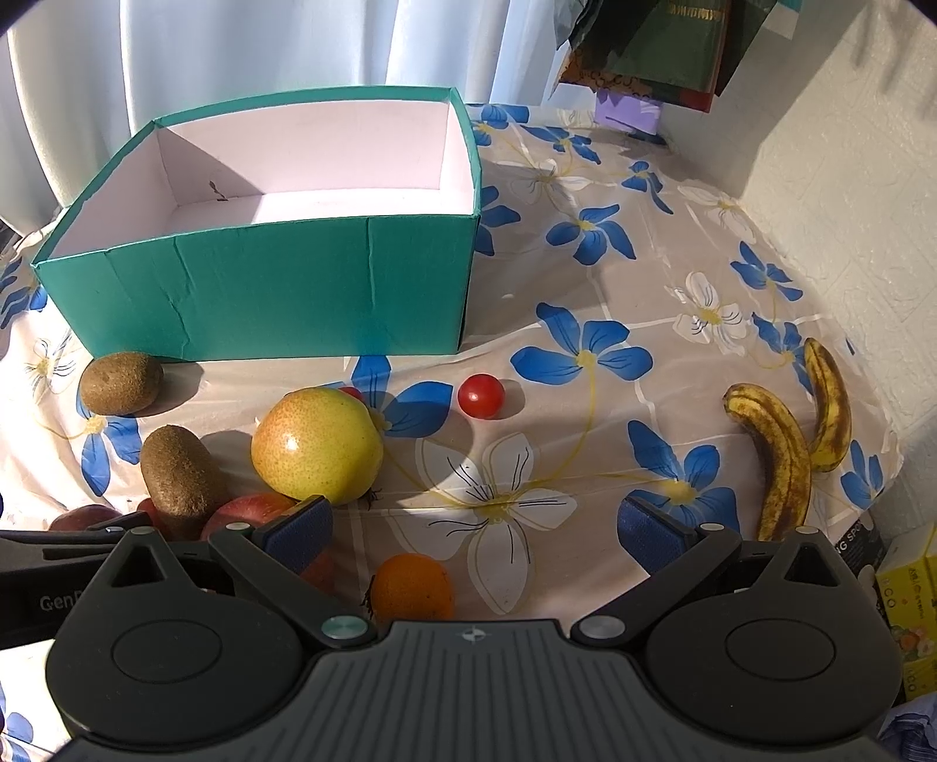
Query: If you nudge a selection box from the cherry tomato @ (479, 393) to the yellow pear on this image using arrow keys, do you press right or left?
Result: Left
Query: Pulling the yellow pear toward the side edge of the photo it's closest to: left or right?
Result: Left
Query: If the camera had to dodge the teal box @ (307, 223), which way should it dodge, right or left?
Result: Right
